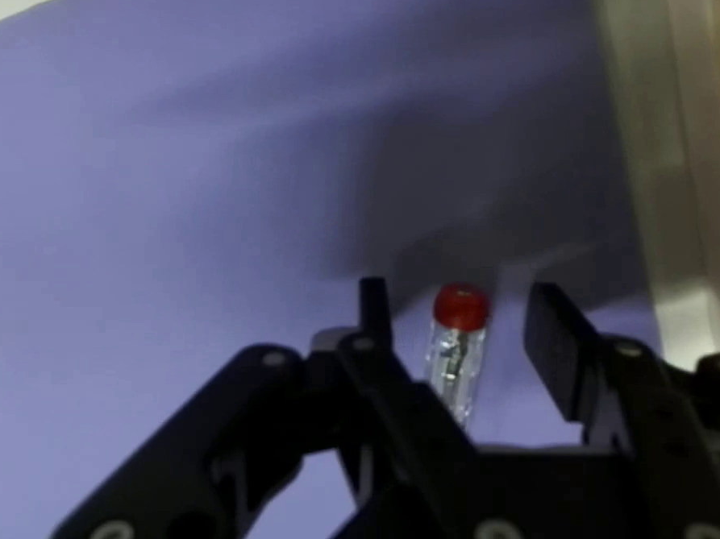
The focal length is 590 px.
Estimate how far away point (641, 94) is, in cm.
15.8
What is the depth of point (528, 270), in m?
0.18
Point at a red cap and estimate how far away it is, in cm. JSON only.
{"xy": [459, 304], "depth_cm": 17.3}
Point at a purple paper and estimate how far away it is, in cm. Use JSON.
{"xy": [238, 133], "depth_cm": 16.7}
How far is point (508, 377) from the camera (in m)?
0.19
